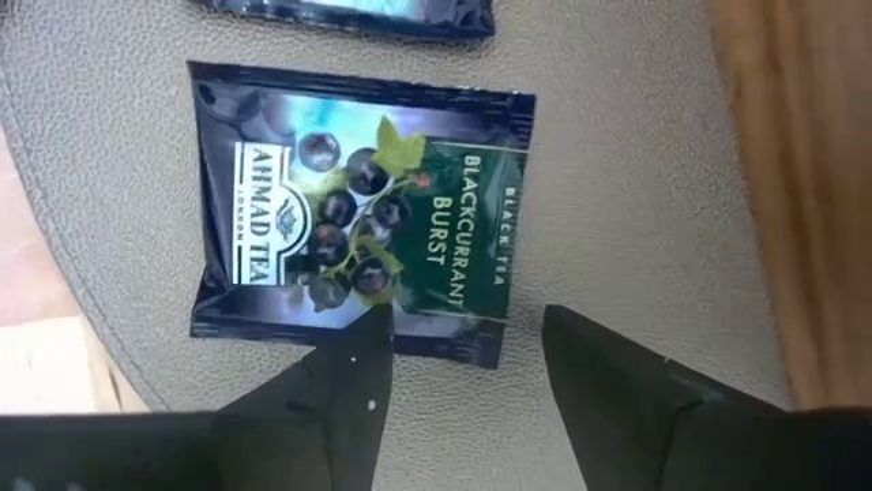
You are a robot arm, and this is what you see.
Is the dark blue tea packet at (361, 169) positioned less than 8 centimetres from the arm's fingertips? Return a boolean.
True
